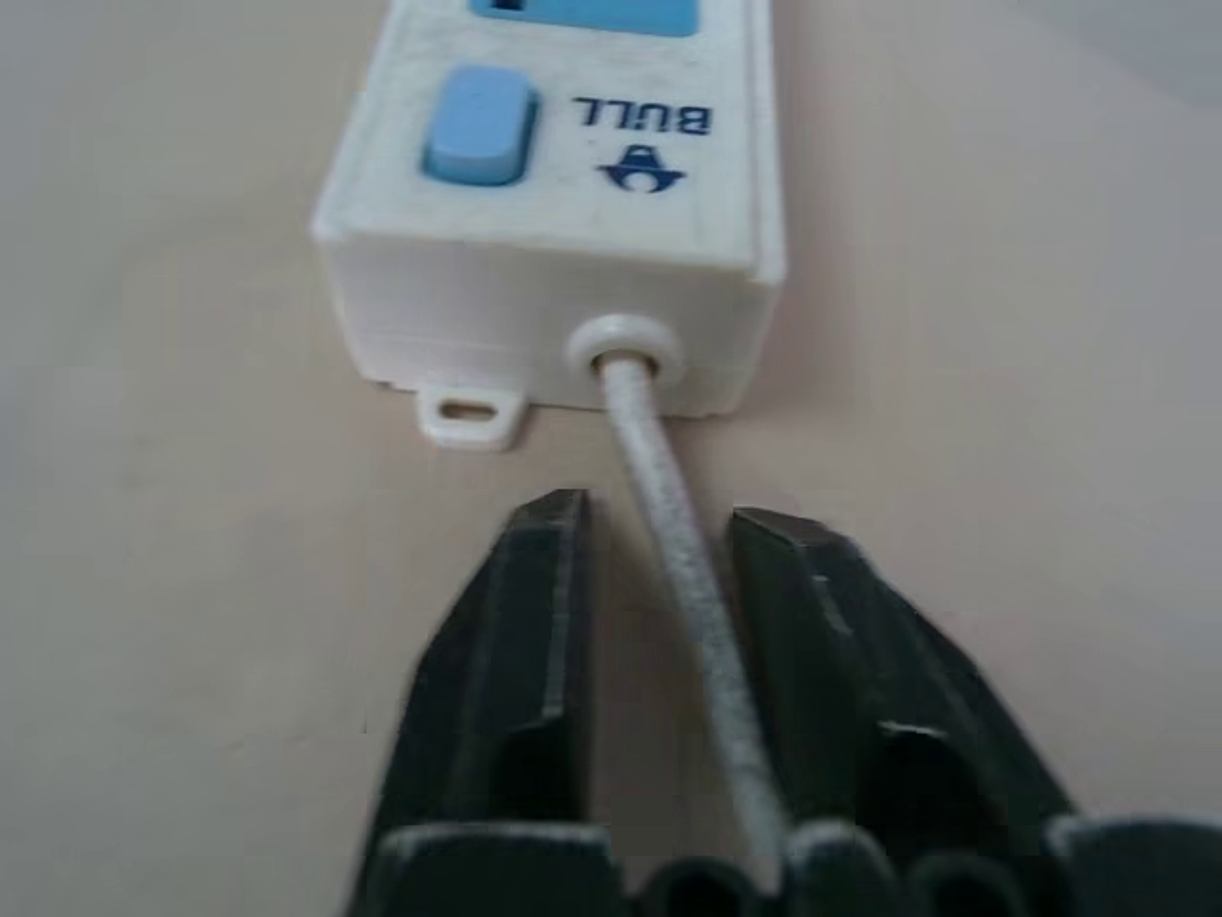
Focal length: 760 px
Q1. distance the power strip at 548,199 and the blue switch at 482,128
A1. Just about 1.3cm.

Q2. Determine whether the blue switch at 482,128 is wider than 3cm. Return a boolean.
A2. False

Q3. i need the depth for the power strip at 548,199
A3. Looks like 10.6cm.

